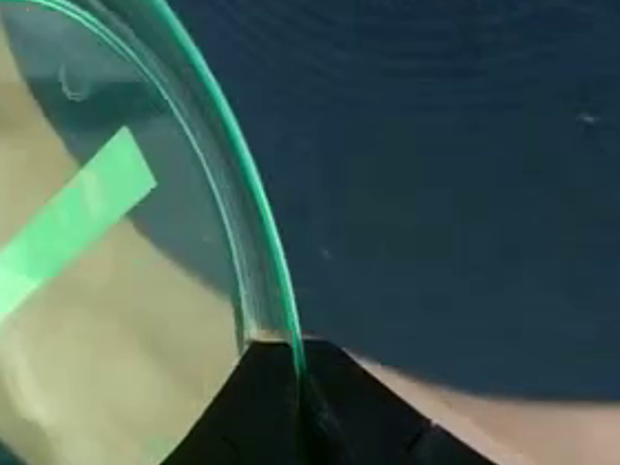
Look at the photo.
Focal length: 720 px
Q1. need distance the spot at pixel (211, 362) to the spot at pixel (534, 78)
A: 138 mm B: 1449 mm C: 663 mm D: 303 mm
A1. A

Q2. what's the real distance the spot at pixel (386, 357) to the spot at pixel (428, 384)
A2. 14 mm.

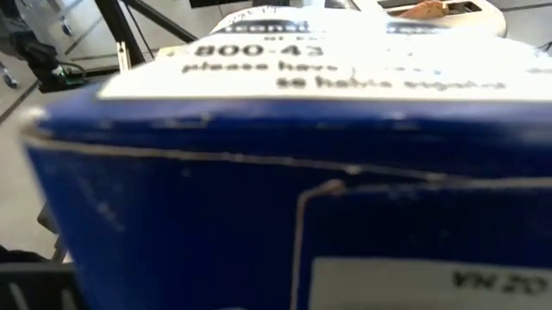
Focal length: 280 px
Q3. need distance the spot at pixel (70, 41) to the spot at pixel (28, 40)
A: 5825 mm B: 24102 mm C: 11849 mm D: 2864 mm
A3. D

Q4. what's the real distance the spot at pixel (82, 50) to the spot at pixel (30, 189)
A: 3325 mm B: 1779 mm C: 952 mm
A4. B

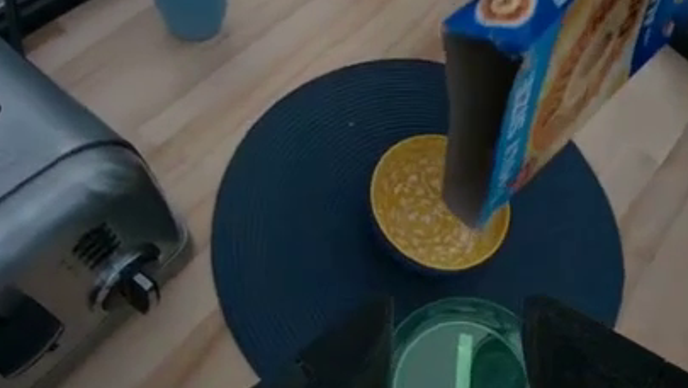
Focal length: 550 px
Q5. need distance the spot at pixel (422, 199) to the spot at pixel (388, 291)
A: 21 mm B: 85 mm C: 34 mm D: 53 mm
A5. B

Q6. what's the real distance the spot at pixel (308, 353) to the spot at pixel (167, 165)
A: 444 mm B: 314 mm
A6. A

